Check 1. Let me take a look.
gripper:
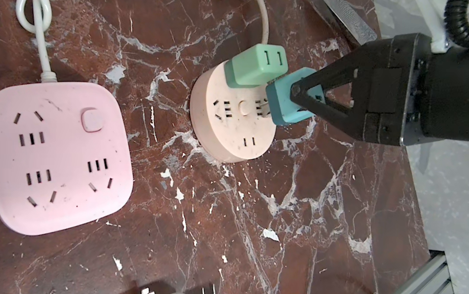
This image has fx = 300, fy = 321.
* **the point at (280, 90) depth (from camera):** 32 cm.
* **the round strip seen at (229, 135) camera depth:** 31 cm.
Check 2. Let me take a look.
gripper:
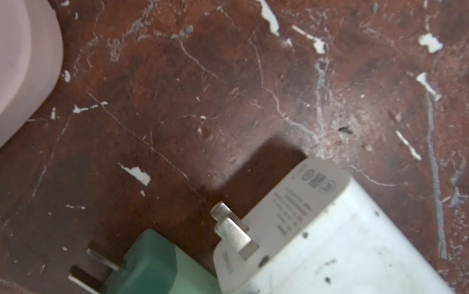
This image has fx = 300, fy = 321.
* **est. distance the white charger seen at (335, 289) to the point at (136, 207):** 7 cm.
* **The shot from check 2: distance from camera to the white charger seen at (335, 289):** 10 cm.
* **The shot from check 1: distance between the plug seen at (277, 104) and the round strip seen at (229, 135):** 6 cm.
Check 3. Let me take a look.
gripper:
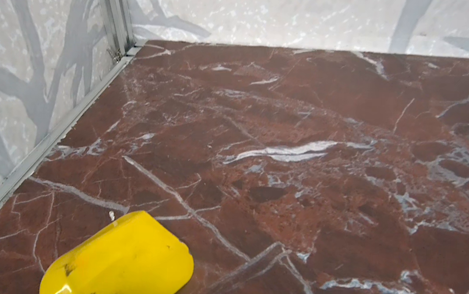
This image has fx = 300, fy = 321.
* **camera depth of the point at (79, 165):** 25 cm.
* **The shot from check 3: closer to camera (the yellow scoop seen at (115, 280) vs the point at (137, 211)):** The yellow scoop seen at (115, 280).
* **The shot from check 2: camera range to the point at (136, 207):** 12 cm.
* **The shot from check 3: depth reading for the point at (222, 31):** 46 cm.
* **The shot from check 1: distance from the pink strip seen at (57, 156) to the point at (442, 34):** 26 cm.
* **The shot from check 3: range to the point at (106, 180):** 24 cm.
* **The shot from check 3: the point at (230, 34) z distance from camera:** 46 cm.
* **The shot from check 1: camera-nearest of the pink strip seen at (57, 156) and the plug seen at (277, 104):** The pink strip.
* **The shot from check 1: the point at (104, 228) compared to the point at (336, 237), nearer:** The point at (104, 228).
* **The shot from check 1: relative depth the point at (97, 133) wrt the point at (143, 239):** -5 cm.
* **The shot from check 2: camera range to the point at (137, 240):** 11 cm.
